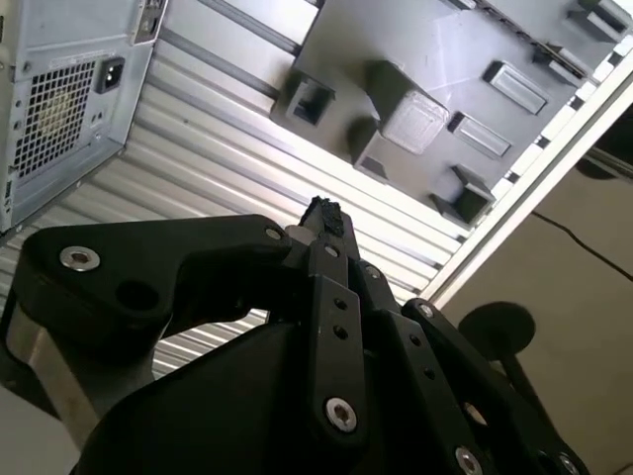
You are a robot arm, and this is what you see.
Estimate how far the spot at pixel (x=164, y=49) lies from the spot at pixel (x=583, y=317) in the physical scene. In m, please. ~1.765 m.
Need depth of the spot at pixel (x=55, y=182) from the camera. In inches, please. ~10.5 in.
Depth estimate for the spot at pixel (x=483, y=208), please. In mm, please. ~344 mm.
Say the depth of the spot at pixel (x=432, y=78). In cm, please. ~32.1 cm.
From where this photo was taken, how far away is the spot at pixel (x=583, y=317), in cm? ~153.7 cm.
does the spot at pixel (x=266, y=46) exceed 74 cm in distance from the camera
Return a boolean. False
